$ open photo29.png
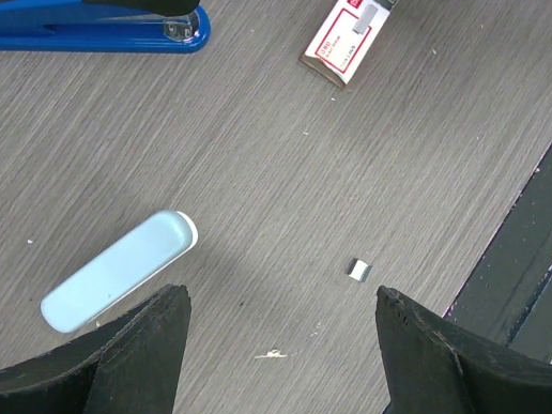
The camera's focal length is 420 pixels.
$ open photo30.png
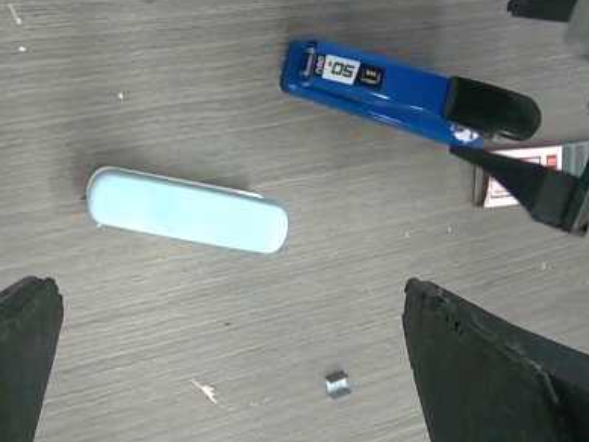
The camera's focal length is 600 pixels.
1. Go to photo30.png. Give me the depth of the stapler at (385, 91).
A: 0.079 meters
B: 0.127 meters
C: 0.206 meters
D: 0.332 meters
D
